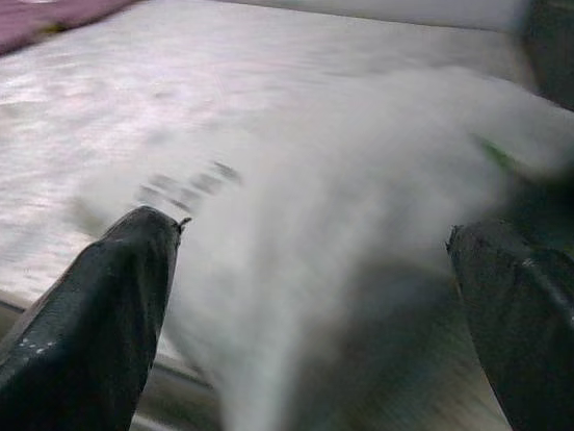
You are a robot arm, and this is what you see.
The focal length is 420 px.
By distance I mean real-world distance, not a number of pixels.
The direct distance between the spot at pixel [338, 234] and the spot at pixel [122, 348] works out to 25.4 cm.
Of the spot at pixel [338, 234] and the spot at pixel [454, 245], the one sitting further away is the spot at pixel [338, 234].
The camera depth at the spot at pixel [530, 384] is 7.4 cm.
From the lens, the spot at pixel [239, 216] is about 33.4 cm away.
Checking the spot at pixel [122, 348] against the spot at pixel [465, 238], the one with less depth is the spot at pixel [122, 348].
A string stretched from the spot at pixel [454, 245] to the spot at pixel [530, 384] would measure 3.8 cm.
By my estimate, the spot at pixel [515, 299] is 7.8 cm from the camera.
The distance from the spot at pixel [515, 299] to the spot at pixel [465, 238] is 2.3 cm.
